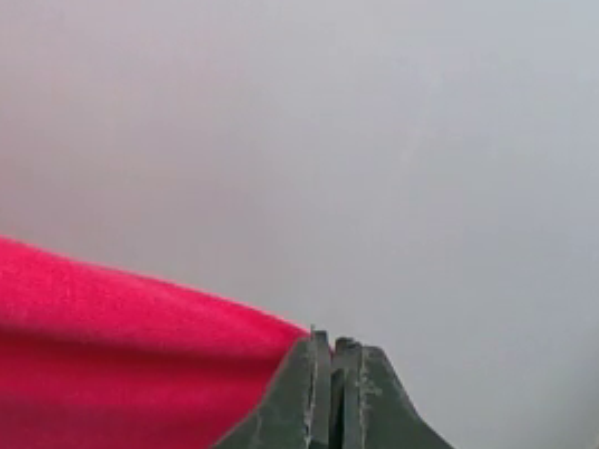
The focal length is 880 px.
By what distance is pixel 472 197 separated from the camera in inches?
20.43

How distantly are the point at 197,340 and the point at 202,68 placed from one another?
0.328 meters

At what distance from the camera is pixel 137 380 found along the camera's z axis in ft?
0.523

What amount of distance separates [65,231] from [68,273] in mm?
374

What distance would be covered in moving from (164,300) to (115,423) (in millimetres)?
26

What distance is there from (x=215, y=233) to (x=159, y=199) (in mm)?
39

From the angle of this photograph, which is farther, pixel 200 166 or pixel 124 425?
pixel 200 166

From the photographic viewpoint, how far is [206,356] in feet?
0.513

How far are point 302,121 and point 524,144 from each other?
129mm

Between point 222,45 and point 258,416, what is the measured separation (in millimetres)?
372

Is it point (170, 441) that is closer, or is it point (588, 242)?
point (170, 441)

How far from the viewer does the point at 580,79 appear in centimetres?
48.0

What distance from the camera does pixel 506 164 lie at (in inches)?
19.96

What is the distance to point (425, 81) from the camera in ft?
1.564

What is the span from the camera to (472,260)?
1.790ft

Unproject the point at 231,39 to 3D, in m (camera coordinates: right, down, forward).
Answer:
(-0.035, -0.095, 0.457)

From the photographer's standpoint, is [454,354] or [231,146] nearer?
[231,146]

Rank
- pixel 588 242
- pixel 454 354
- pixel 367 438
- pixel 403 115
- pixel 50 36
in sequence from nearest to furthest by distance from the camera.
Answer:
pixel 367 438 < pixel 50 36 < pixel 403 115 < pixel 588 242 < pixel 454 354

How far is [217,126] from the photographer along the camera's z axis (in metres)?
0.484

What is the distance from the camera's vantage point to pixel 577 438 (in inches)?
25.74

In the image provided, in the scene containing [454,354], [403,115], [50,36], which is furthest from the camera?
[454,354]

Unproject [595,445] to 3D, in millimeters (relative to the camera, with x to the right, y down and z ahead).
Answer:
(230, 172, 659)

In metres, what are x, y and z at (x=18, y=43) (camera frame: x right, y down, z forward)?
(-0.140, -0.090, 0.451)
